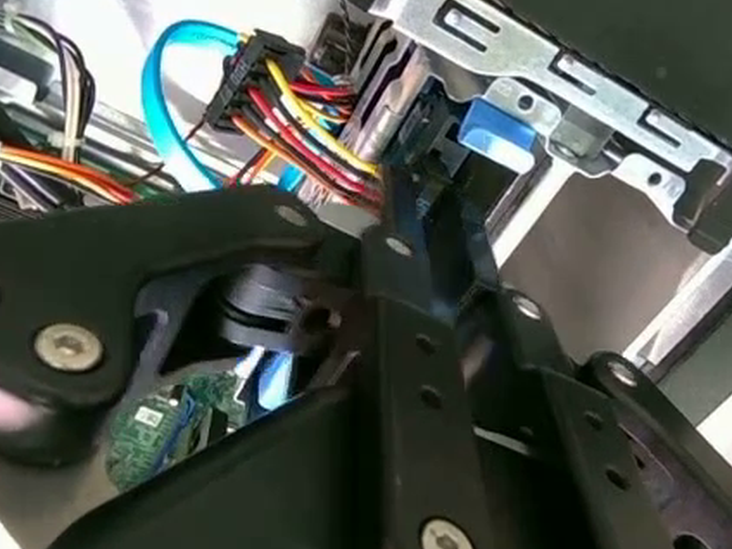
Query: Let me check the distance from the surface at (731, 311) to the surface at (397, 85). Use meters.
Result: Around 0.093 m, point to point.
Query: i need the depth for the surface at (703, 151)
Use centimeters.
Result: 13.6 cm from the camera.
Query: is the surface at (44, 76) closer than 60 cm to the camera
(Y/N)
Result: Y
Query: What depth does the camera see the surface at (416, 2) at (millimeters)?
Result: Close to 121 mm.
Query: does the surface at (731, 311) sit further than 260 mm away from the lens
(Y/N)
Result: N
